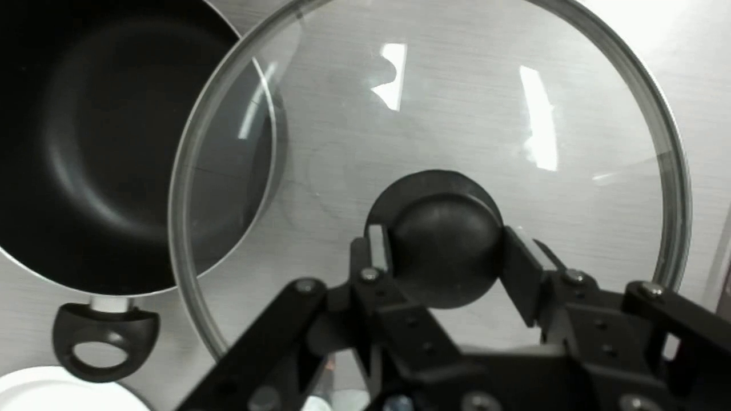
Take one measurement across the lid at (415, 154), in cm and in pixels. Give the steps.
True size ~ 23.7 cm
Edge pixels: (170, 192), (671, 116)
Size in the image = sqrt((671 - 170)**2 + (192 - 116)**2) = 507 px
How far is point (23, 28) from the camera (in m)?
0.351
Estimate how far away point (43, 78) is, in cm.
38.3
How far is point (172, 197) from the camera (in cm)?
20.5
